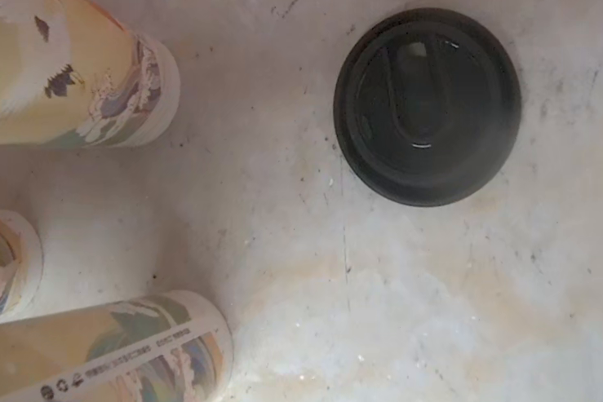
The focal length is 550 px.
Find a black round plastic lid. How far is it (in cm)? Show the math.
Location: (428, 102)
Edges: (334, 107), (520, 107)
Apparent size = 520 - 334 = 186 px
Physical size ≈ 8.7 cm
Depth = focal length * physical size / apparent size = 550 * 8.7 / 186 = 25.7 cm
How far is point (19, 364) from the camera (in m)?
0.157
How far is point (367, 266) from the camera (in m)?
0.275
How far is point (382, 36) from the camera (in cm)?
26.8
